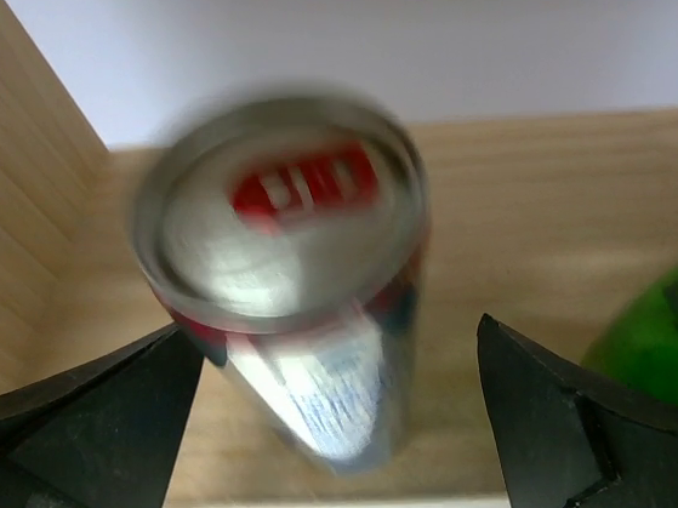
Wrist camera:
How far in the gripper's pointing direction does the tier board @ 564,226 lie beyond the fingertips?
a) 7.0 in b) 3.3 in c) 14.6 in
b) 3.3 in
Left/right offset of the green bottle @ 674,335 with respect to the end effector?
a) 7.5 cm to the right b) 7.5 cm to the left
a) 7.5 cm to the right
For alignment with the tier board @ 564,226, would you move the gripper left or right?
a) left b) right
b) right
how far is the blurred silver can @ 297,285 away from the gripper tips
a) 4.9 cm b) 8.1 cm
b) 8.1 cm
